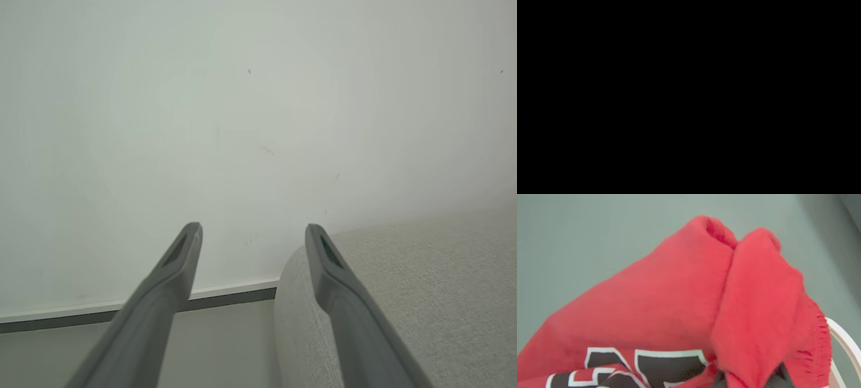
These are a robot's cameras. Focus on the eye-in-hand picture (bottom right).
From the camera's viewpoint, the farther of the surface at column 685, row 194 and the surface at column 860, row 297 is the surface at column 685, row 194.
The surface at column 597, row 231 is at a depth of 43.5cm.
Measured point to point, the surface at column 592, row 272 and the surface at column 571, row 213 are 11.1cm apart.
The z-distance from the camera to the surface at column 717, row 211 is 45.8cm.
